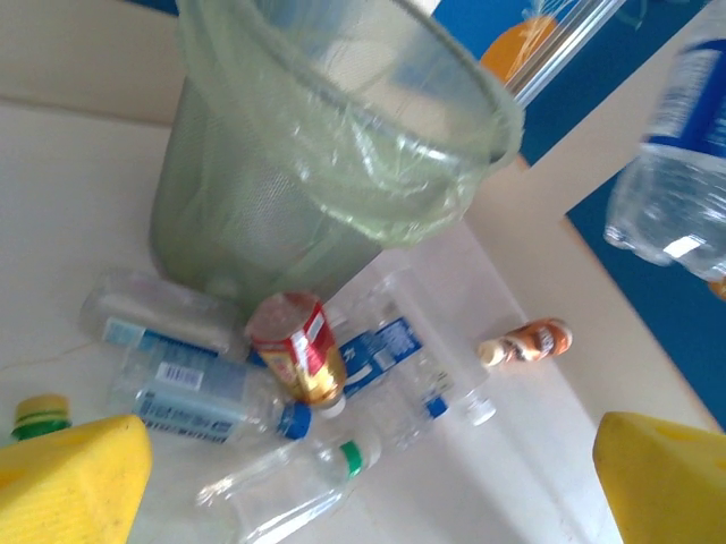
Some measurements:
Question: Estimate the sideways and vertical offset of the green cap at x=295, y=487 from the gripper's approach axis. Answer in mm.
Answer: 56 millimeters left, 229 millimeters down

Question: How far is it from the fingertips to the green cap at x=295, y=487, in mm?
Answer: about 289 millimeters

